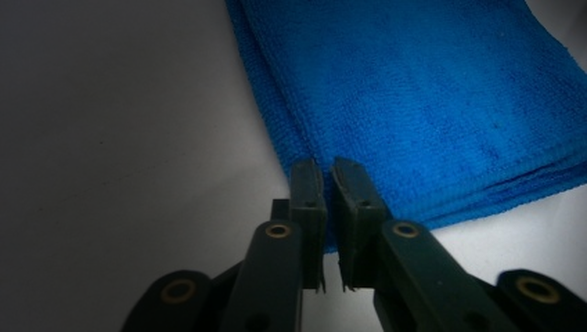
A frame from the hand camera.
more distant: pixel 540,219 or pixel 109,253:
pixel 540,219
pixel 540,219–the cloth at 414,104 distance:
83mm
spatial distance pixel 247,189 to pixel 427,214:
64mm
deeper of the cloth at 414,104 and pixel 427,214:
the cloth at 414,104
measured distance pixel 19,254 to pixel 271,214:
79mm
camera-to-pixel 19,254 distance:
90mm
